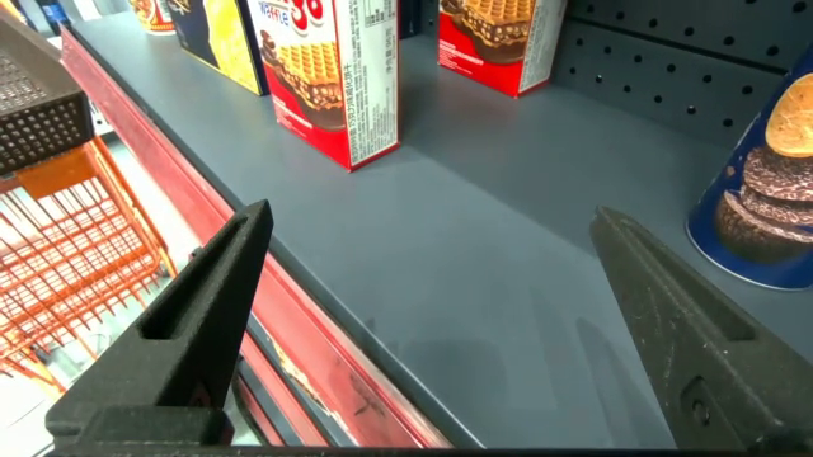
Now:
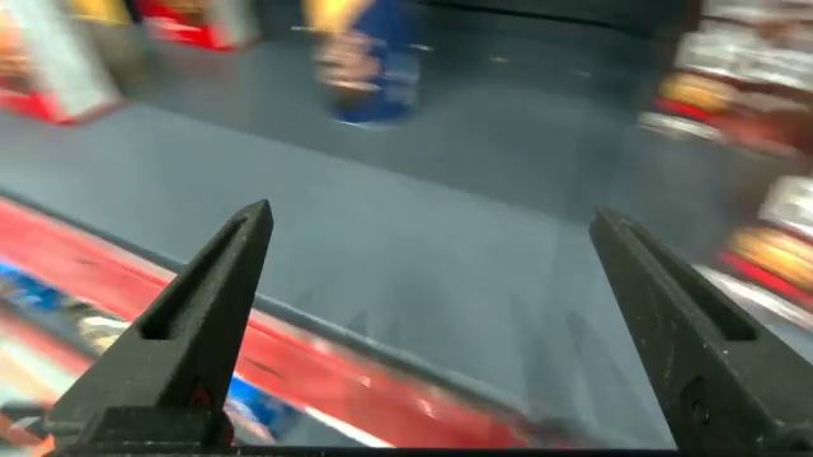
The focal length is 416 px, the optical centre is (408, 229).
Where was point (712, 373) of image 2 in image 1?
on the gripper
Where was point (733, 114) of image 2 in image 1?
out of view
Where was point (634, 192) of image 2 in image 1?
out of view
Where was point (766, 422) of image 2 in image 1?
on the gripper
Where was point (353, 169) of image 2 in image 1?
hidden
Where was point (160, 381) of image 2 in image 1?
on the gripper
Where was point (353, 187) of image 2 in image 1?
hidden
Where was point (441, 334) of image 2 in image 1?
out of view
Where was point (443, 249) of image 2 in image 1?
out of view
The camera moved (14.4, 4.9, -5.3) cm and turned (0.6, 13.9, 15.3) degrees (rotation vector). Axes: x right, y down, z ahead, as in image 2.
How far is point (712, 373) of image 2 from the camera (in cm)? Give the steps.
Match in image 1: it moves with the camera, so can't triangulate
Depth ≈ 7.4 cm
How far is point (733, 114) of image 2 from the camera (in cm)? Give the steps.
Match in image 1: out of view, so can't triangulate
Depth ≈ 31.8 cm
